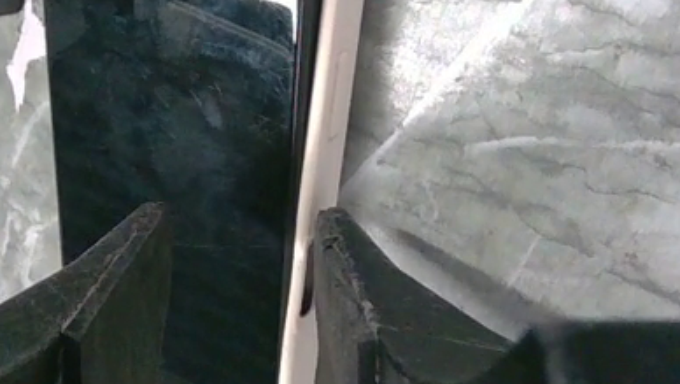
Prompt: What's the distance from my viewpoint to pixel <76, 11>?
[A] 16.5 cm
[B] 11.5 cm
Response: A

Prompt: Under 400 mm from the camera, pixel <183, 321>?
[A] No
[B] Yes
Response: B

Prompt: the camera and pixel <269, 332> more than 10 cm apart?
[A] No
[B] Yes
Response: B

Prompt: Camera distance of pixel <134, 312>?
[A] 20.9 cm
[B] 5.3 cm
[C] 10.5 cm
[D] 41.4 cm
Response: C

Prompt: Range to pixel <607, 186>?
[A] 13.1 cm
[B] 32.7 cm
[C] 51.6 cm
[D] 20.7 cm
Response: A

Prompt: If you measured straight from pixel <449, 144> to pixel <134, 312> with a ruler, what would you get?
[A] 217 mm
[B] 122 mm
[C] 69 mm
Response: C

